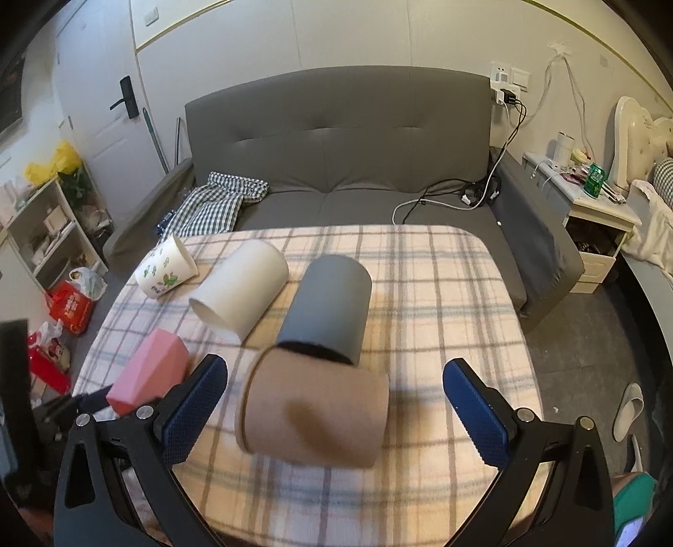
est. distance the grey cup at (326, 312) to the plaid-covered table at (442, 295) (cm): 15.2
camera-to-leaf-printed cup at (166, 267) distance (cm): 28.8
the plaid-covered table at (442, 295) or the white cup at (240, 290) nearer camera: white cup
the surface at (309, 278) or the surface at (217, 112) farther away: surface at (217, 112)
